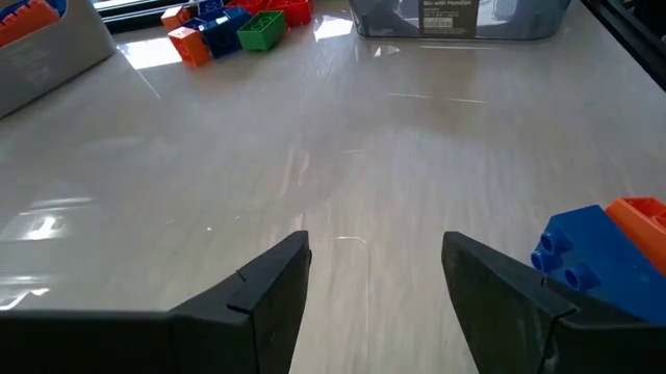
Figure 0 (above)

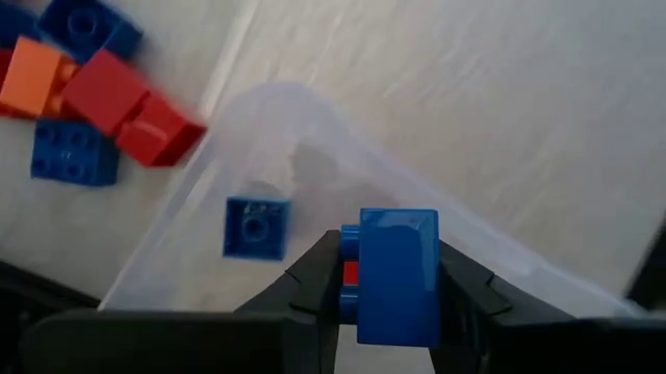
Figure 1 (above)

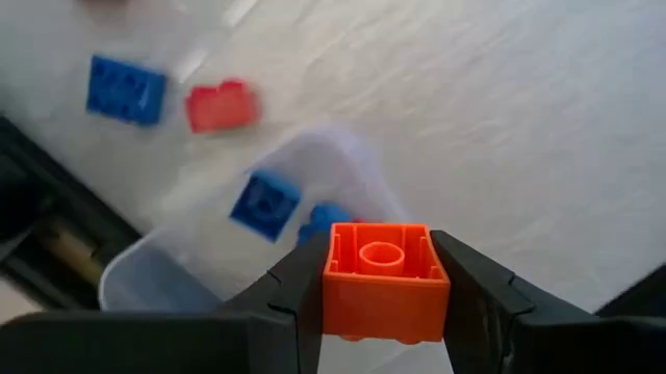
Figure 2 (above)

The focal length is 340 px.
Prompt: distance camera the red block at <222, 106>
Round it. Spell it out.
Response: eighteen centimetres

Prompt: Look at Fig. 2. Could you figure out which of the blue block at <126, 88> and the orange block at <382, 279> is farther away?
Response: the blue block

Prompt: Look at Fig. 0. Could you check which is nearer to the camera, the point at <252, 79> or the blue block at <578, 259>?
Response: the blue block at <578, 259>

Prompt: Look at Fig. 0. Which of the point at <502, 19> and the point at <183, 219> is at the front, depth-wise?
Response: the point at <183, 219>

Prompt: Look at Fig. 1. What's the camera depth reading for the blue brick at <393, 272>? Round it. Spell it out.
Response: eight centimetres

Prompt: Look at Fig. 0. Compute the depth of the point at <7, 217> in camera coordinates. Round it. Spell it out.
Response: twenty-five centimetres

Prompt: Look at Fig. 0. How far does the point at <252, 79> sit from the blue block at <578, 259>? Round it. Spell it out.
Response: twenty-nine centimetres

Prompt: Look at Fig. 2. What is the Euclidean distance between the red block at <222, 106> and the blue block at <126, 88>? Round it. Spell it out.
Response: five centimetres

